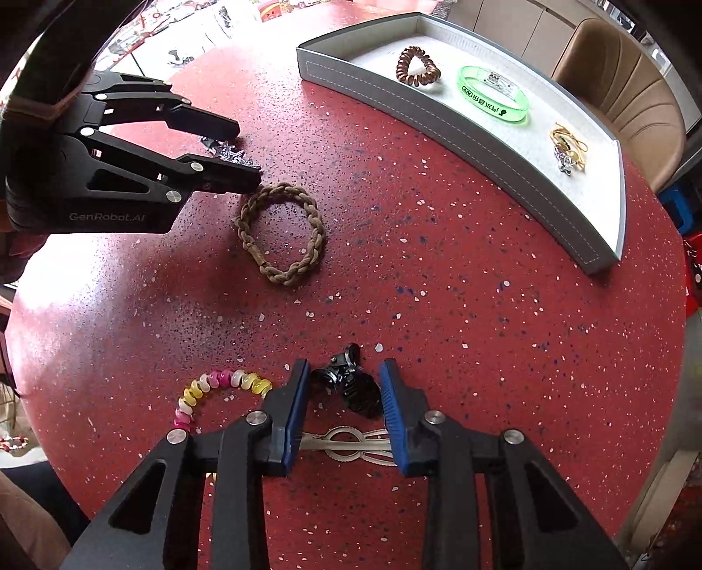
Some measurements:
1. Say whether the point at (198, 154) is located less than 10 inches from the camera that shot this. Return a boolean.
true
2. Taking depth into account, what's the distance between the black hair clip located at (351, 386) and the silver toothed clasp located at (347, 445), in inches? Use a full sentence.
The distance separating the black hair clip located at (351, 386) and the silver toothed clasp located at (347, 445) is roughly 1.4 inches.
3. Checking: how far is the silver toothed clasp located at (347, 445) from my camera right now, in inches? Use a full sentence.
In camera coordinates, the silver toothed clasp located at (347, 445) has a depth of 4.6 inches.
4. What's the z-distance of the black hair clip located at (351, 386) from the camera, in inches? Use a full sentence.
In camera coordinates, the black hair clip located at (351, 386) has a depth of 4.3 inches.
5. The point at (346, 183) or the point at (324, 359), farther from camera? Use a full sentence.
Of the point at (346, 183) and the point at (324, 359), the one farther from the camera is the point at (346, 183).
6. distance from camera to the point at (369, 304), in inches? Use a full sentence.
The camera depth at the point at (369, 304) is 5.4 inches.
